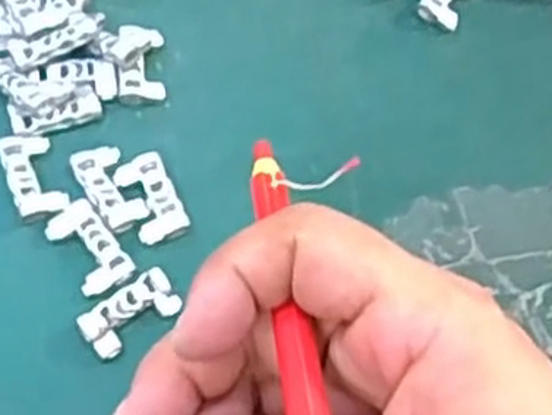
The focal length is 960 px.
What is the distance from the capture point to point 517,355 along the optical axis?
200 millimetres

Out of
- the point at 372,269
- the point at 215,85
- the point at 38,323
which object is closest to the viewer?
the point at 372,269

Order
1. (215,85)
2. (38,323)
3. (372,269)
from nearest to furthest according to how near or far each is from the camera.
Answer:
(372,269)
(38,323)
(215,85)

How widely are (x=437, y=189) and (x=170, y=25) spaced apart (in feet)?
0.37

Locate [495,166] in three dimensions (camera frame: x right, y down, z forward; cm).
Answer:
(7.6, -1.4, 33.8)

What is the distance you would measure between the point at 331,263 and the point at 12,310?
0.13 m

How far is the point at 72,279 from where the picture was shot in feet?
0.98

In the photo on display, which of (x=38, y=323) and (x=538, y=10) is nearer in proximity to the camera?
(x=38, y=323)

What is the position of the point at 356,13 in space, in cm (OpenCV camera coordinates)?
(3.0, -7.2, 36.2)

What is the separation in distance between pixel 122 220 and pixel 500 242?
0.409ft

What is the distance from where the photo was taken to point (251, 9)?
36.0cm

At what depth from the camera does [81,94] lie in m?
0.33

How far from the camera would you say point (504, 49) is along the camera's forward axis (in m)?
0.36

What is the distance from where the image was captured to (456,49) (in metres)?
0.36

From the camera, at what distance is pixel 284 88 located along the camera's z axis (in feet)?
1.13

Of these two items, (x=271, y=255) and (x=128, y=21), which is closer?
(x=271, y=255)

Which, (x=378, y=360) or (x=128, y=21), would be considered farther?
(x=128, y=21)

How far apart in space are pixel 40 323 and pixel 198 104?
95mm

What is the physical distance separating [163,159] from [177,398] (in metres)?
0.12

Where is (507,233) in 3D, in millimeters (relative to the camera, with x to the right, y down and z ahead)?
(77, 9, 326)

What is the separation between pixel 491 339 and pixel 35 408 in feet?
0.47

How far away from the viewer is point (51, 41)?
32.5 cm

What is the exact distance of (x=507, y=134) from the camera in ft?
1.13
